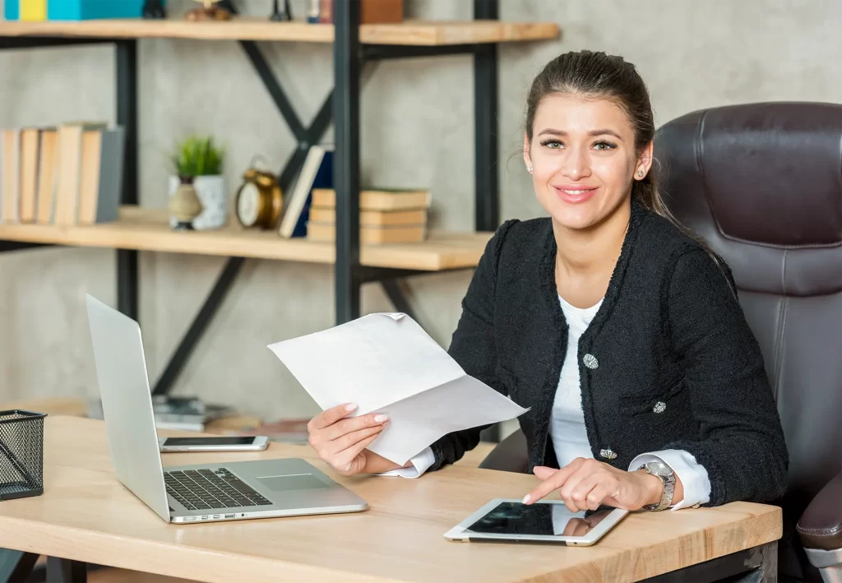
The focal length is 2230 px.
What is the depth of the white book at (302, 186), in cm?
411.6
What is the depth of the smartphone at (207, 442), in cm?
296.0
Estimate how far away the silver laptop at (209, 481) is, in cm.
268.9
